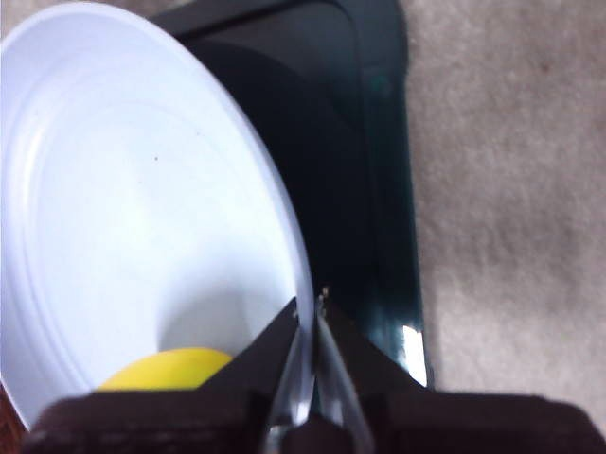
Depth to the plate located at [142, 189], please. A rough figure will do. -> around 7 inches
Compare the lemon located at [170, 371] with the point at [339, 189]: which one is closer to the camera? -> the point at [339, 189]
Where along the depth axis is the point at [240, 121], counting from the camera? A rough figure will do. -> around 4 inches
Work out how far the point at [431, 57] is from the camera's viewpoint. A rough figure will do. -> around 5 inches
Need to know the nearer one: the point at [525, 392] or the point at [46, 61]. -> the point at [525, 392]
Can you tell how far the point at [268, 76] is from the camera? A rough figure will do. -> around 6 inches
